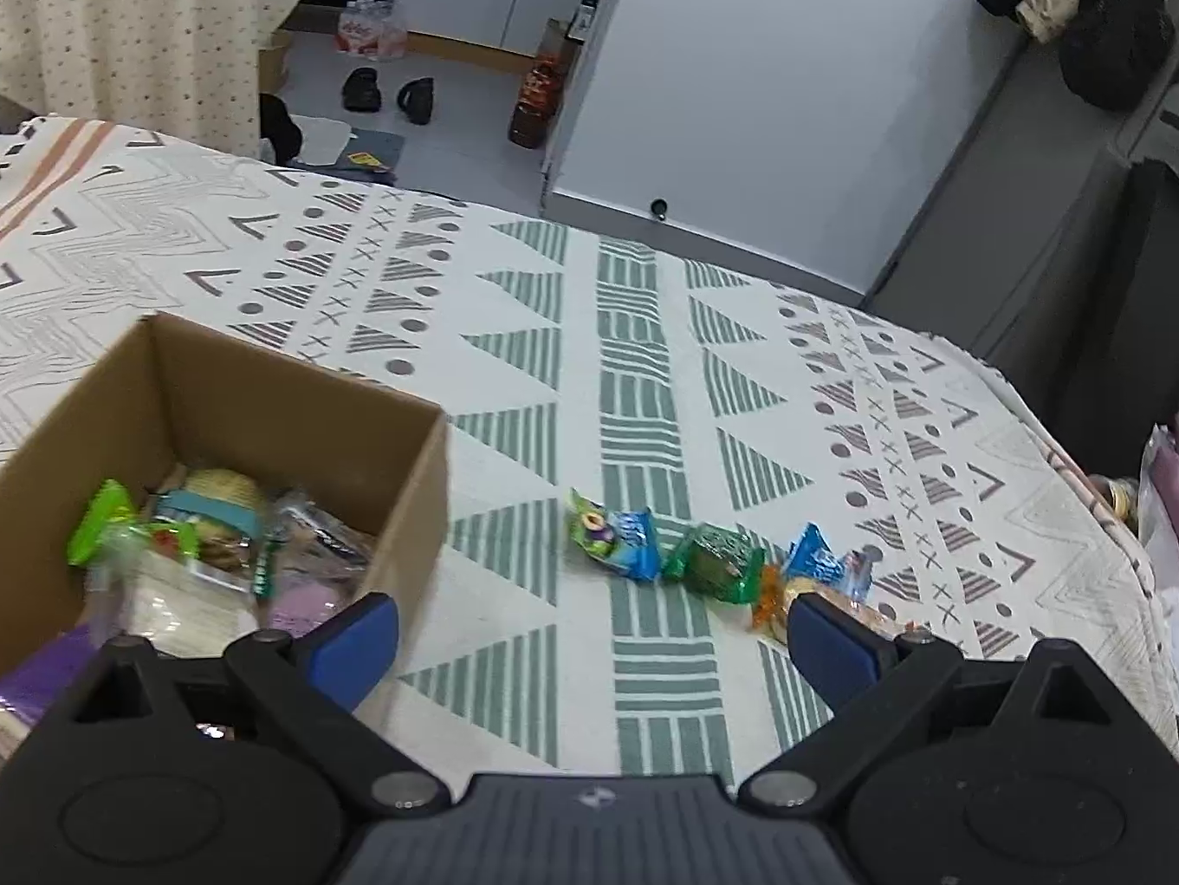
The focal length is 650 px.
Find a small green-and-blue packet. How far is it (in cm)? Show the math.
Position in the image: (615, 542)
Edges: (608, 568), (622, 511)
Apparent size = sqrt((622 - 608)^2 + (568 - 511)^2) = 59 px
True size ≈ 3.0 cm
Depth = focal length * true size / apparent size = 650 * 3.0 / 59 = 33.1 cm
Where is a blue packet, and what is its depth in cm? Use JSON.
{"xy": [819, 557], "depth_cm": 34.8}
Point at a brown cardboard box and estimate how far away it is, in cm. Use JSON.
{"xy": [407, 510], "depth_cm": 19.9}
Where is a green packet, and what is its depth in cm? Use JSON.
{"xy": [719, 562], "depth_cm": 32.1}
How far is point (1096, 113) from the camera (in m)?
0.853
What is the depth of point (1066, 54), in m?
0.802
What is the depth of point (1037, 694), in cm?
7.0
